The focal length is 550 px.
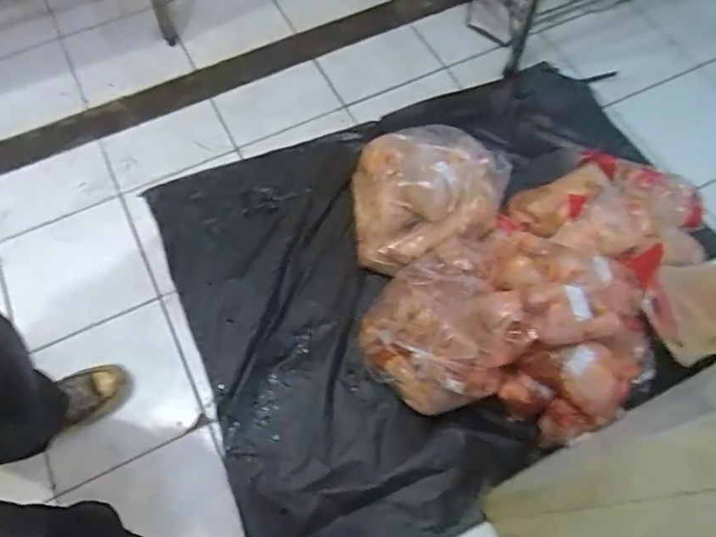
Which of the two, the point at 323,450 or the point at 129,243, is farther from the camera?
the point at 129,243

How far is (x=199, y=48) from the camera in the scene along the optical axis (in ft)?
4.68

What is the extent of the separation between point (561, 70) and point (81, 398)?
4.222 ft

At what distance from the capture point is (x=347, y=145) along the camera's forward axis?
1269 mm

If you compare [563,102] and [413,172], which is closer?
[413,172]

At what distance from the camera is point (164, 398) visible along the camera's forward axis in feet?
3.45

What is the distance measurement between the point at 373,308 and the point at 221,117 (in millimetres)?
658

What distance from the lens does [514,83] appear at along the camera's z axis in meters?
1.32

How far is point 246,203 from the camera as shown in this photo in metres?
1.24

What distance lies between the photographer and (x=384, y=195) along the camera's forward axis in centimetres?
113.3

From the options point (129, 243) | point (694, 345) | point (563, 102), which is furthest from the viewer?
point (563, 102)

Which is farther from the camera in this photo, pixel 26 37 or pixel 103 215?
pixel 26 37

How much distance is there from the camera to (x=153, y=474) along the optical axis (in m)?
0.99

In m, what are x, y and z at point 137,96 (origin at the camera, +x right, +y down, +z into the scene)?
(-0.553, -0.430, 1.360)

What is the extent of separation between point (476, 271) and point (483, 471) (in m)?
0.36

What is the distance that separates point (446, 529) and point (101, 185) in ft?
3.39

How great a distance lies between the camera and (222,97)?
136.8cm

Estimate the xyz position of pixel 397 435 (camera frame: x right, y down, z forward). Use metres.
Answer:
(0.072, 0.306, 1.019)

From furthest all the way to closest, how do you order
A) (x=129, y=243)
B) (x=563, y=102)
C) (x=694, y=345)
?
1. (x=563, y=102)
2. (x=129, y=243)
3. (x=694, y=345)

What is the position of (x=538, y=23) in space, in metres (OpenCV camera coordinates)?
(0.442, -0.604, 1.379)

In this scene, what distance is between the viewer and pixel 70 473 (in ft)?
3.21

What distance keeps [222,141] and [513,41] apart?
0.75 m

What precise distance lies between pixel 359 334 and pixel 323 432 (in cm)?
19.6
